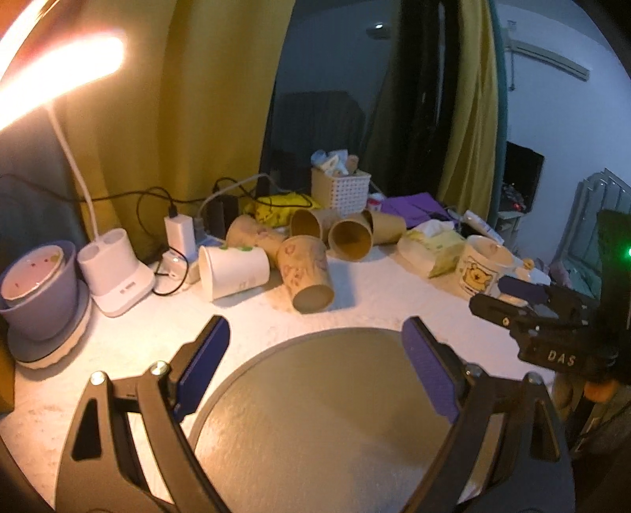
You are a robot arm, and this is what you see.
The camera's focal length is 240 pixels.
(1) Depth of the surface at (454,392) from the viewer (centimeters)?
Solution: roughly 6.3 cm
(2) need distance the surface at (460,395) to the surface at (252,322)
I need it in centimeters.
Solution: roughly 25.2 cm
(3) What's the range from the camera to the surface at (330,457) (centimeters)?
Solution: roughly 14.6 cm
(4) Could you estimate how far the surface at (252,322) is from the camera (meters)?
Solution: roughly 0.278 m
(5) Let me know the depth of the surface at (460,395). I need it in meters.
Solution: roughly 0.062 m
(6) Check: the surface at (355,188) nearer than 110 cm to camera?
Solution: yes
